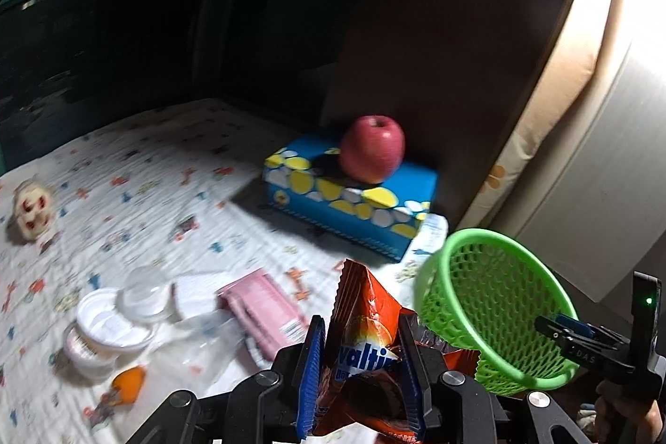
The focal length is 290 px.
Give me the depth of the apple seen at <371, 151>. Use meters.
0.326
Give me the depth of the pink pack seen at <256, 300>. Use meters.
0.272
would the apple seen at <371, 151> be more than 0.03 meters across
yes
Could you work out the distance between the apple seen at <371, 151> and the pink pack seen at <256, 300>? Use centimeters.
20.9
